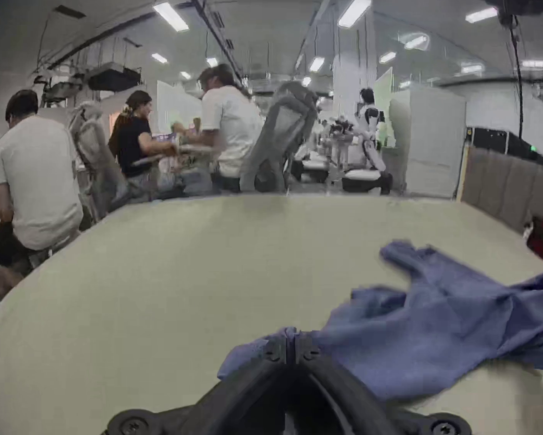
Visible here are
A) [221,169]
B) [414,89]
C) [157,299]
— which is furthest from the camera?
[414,89]

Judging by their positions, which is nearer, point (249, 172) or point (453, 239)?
point (453, 239)

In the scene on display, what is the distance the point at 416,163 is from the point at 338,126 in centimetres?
125.6

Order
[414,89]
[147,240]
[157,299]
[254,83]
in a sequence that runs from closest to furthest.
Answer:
[157,299] < [147,240] < [414,89] < [254,83]

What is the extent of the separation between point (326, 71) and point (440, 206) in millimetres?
7300

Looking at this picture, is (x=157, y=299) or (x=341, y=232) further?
(x=341, y=232)

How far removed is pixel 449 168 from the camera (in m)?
2.54

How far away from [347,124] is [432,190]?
5.409 feet

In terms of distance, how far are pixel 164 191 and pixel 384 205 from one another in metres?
1.28

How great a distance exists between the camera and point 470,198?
90.4cm

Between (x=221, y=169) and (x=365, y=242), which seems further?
(x=221, y=169)

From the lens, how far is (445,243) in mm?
519

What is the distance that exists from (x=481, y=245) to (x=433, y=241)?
21.0 centimetres

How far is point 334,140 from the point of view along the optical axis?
11.938 feet

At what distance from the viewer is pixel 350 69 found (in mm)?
4726

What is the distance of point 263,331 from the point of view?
0.29 metres

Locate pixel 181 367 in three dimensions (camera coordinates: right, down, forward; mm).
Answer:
(-123, 190, 226)

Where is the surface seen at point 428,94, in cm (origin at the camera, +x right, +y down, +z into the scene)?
(212.1, -182.8, 224.9)

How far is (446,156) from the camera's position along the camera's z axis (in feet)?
8.20

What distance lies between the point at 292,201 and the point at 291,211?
13.0 cm

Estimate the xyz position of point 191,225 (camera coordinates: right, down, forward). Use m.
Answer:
(-0.266, 0.022, 0.701)

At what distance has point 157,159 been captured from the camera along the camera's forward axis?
127.8 cm

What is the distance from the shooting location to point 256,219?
0.73m
